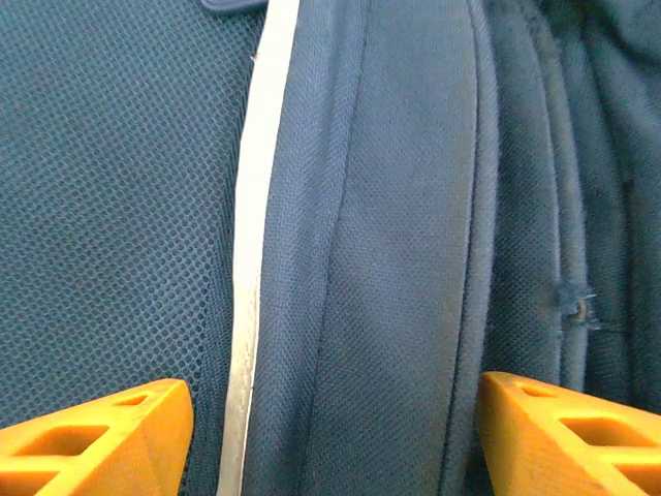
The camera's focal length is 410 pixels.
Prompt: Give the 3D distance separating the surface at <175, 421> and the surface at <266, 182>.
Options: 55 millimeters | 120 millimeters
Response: 55 millimeters

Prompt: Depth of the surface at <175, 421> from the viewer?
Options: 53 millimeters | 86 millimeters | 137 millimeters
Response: 86 millimeters

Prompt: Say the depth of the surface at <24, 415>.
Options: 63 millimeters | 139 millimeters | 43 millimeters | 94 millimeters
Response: 94 millimeters

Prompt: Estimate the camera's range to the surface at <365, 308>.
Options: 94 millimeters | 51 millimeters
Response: 94 millimeters

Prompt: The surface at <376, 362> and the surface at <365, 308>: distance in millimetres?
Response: 12 millimeters

